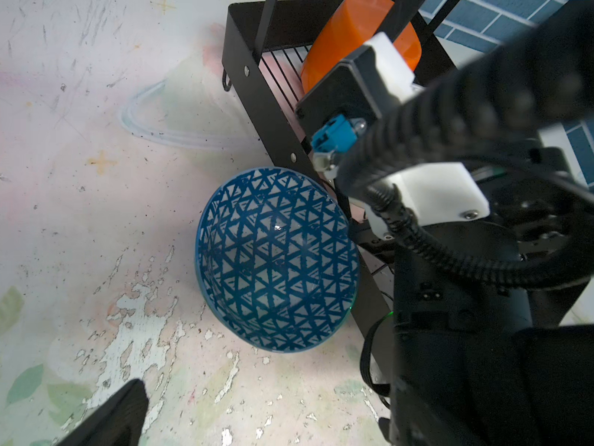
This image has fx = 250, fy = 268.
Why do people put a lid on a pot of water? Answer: So it boils faster
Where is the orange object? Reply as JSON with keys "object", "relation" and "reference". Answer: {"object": "orange object", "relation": "in", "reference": "black rack"}
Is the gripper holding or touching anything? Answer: The gripper seems to be at the rim of the blue patterned bowl, though it's hard to tell if it has a firm hold.
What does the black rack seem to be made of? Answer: The black rack seems to be made of metal.
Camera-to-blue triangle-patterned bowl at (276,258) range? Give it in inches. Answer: Around 8.3 inches
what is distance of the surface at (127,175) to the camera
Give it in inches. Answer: Around 9.0 inches
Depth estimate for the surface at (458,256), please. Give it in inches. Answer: Around 4.4 inches
